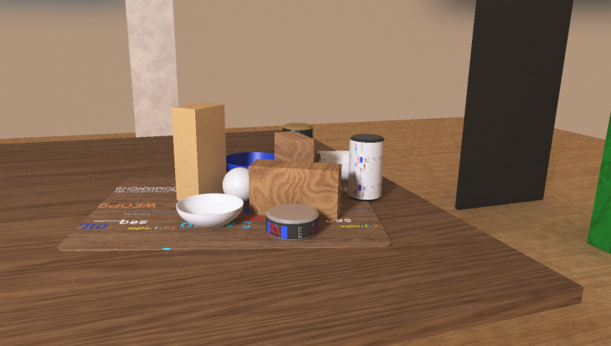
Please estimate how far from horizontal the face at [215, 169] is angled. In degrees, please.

around 90 deg

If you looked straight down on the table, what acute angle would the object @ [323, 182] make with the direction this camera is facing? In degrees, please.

around 80 deg

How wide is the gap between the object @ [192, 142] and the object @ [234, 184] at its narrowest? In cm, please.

around 2.2 cm

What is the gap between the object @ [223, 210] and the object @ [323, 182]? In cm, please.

around 1.9 cm

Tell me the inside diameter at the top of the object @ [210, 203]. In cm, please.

around 10.8 cm

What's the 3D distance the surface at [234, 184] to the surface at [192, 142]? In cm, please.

around 10.8 cm

